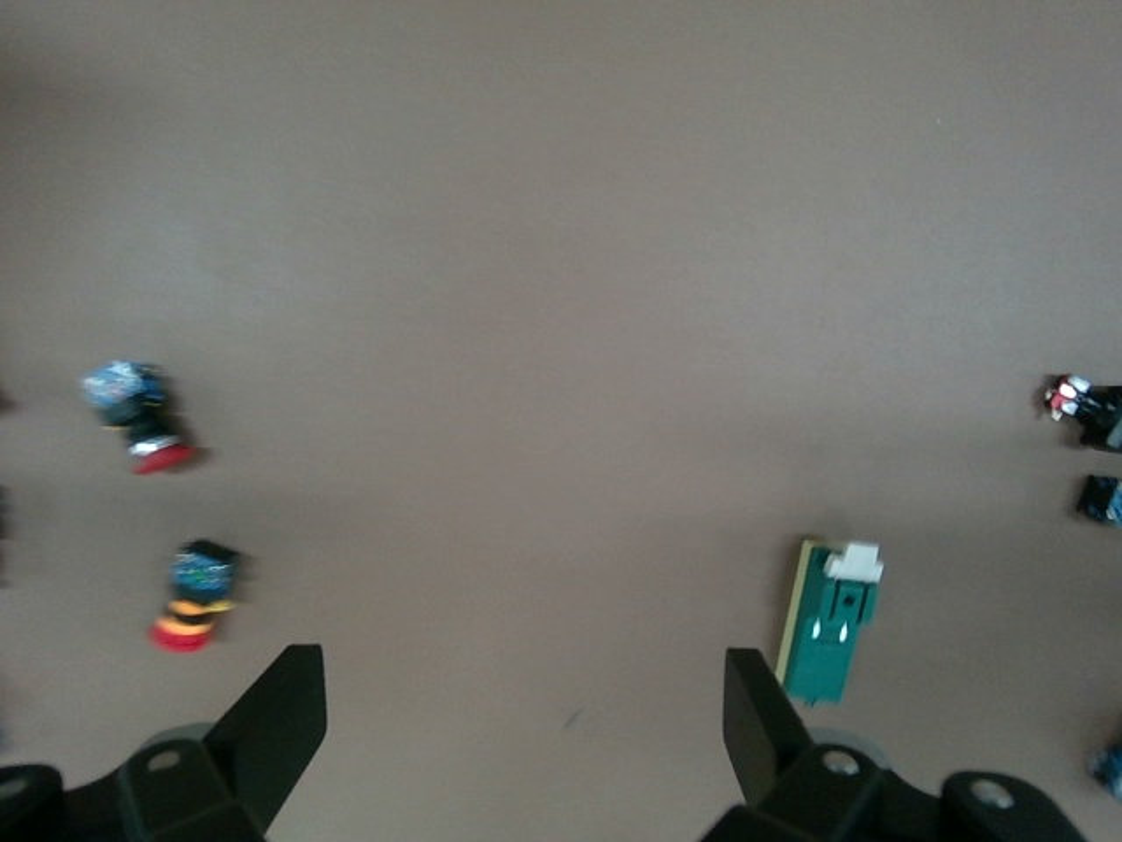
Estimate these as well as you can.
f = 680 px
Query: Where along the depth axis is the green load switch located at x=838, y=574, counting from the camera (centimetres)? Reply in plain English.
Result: The green load switch located at x=838, y=574 sits 48.9 centimetres from the camera.
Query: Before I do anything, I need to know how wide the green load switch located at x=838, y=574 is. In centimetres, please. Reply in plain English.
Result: The green load switch located at x=838, y=574 is roughly 5.1 centimetres across.
